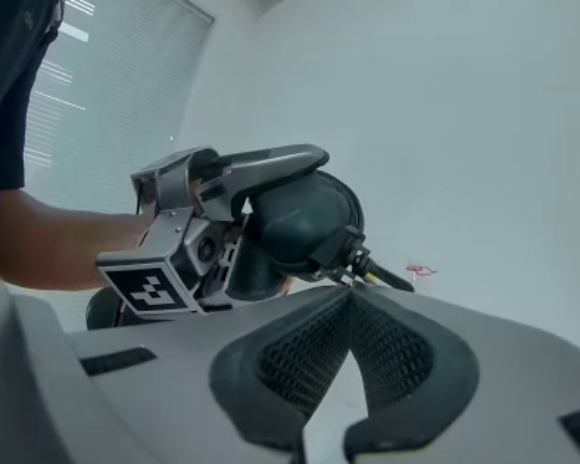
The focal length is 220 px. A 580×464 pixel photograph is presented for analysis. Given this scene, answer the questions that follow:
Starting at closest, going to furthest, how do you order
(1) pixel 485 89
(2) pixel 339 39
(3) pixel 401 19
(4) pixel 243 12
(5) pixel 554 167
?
(5) pixel 554 167, (1) pixel 485 89, (3) pixel 401 19, (2) pixel 339 39, (4) pixel 243 12

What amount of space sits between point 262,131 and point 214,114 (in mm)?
499

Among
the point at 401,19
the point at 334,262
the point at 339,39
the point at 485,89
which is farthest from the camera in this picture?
the point at 339,39

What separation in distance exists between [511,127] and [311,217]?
22.74 inches

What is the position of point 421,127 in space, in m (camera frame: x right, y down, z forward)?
(0.353, -0.278, 0.484)

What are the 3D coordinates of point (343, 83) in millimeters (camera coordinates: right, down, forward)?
(174, -541, 676)

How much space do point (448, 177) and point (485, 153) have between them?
11.3cm

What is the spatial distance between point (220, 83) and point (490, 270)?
1.634m

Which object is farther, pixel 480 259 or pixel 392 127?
pixel 392 127

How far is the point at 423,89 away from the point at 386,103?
0.410 feet

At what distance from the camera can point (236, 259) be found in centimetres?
19.0

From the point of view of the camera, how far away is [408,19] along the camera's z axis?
0.475m

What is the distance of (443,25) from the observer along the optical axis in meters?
0.390

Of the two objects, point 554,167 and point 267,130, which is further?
point 267,130

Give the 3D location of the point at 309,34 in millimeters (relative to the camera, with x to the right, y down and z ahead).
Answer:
(39, -962, 834)

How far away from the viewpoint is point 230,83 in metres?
1.283

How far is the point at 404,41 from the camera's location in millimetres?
498

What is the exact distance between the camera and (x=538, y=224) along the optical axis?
30.2cm

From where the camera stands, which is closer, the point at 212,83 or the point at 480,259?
the point at 480,259

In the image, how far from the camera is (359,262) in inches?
5.70

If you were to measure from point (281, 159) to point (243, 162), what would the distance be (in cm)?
3.1

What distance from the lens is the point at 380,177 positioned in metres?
0.579

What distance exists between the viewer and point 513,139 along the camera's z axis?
0.319m
